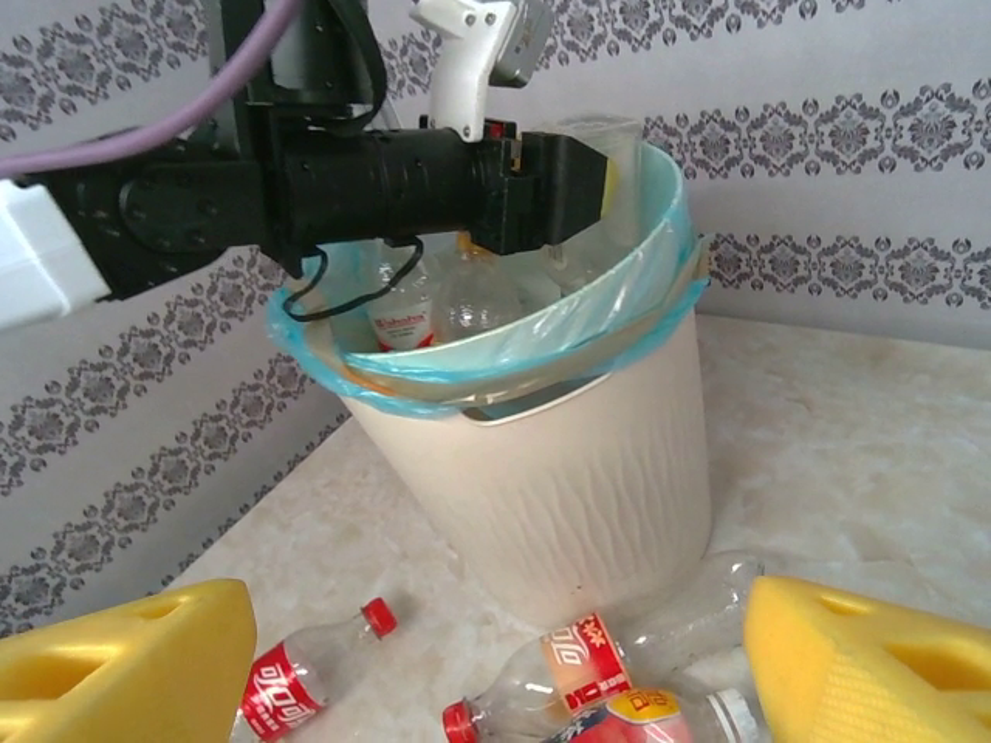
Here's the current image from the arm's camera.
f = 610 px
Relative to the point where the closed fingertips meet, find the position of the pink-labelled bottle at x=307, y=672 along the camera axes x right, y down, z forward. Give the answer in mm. [-148, 194, 378]
